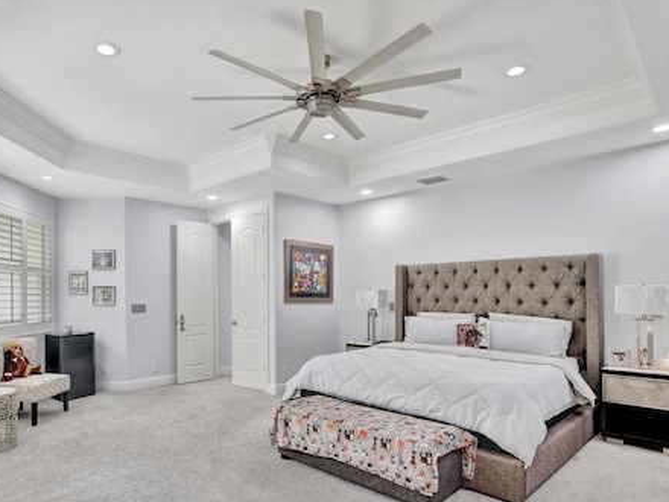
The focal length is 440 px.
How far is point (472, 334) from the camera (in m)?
4.527
